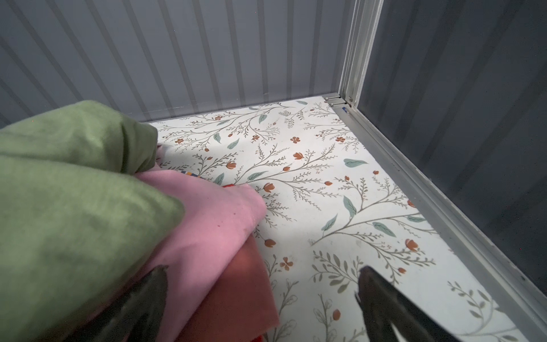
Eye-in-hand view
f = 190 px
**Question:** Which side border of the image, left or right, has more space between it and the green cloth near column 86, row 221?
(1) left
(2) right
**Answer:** (2) right

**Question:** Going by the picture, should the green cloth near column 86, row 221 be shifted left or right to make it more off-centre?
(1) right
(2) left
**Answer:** (2) left

